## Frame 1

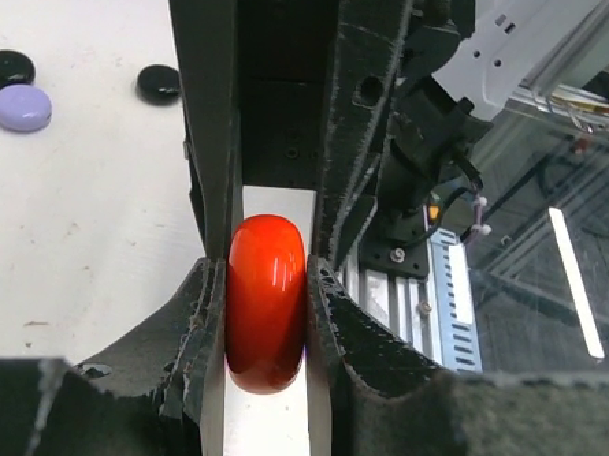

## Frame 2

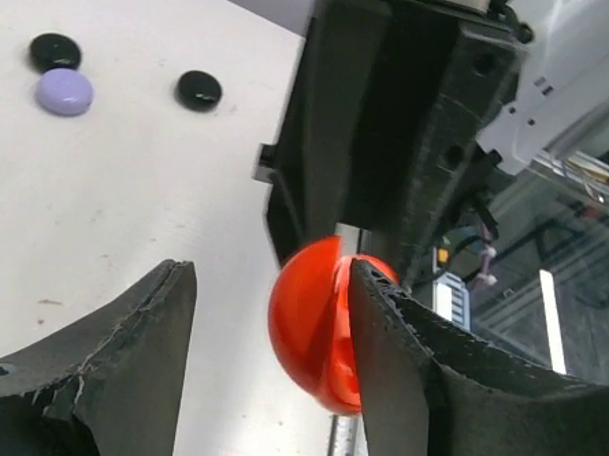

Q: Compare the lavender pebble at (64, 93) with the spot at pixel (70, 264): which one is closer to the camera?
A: spot at pixel (70, 264)
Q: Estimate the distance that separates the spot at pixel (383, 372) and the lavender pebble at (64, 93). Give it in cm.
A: 46.2
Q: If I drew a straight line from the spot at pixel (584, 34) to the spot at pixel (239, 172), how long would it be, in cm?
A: 31.5
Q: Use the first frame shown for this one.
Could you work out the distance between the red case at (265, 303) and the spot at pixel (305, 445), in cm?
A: 29.8
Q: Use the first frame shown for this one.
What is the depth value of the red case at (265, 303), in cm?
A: 12.9
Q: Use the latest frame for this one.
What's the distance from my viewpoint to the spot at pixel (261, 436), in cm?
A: 39.7
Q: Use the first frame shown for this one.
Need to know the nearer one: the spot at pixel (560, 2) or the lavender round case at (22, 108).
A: spot at pixel (560, 2)
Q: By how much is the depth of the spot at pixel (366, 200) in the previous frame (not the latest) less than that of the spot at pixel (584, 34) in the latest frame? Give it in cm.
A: 13.0
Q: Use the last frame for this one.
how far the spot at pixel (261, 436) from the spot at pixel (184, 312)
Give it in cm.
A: 29.4
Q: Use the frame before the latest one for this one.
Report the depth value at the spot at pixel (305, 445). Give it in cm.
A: 39.3
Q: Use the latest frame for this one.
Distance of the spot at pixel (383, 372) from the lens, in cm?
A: 9.9
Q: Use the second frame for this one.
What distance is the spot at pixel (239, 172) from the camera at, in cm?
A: 53.3
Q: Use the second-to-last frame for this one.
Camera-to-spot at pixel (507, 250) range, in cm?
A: 58.6
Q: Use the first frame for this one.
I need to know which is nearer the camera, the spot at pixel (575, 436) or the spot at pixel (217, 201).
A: spot at pixel (575, 436)
